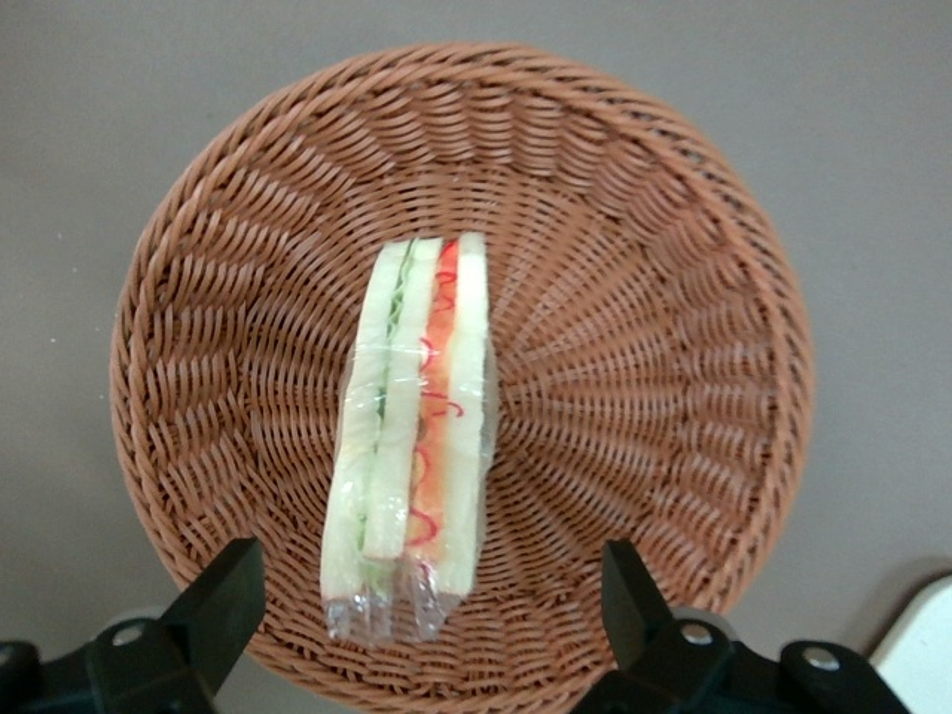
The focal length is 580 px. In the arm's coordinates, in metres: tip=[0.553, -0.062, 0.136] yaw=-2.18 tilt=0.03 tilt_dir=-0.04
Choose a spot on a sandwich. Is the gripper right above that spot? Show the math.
Sandwich: at (415, 446)
Spot straight below the gripper: (441, 525)
Offset right in the image ~ -0.009 m
Offset up in the image ~ 0.020 m
Image right, in the arm's axes = (cos(yaw), sin(yaw)) = (cos(-2.18), sin(-2.18)) = (-0.572, -0.820)
Image up, in the arm's axes = (-sin(yaw), cos(yaw)) = (0.820, -0.572)
Move = offset right * image right + offset up * image up = -0.009 * (-0.572, -0.820) + 0.020 * (0.820, -0.572) = (0.022, -0.004) m
Target = tip + move = (0.553, -0.062) + (0.022, -0.004) = (0.575, -0.066) m
Length of the move = sqrt(0.022**2 + (-0.004)**2) = 0.022 m
Lined up (within 0.02 m)? 0.022 >= 0.02, so no
